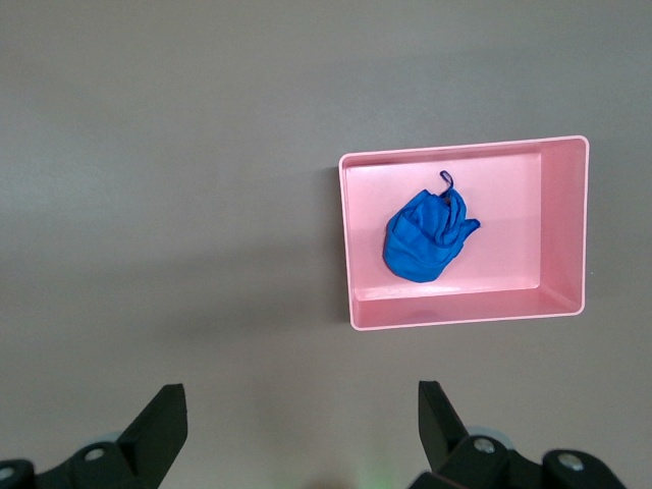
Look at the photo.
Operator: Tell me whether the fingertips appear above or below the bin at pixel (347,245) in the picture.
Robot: below
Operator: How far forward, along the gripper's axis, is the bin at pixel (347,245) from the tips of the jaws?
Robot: 38.8cm
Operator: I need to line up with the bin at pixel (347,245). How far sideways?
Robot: right by 4.2cm
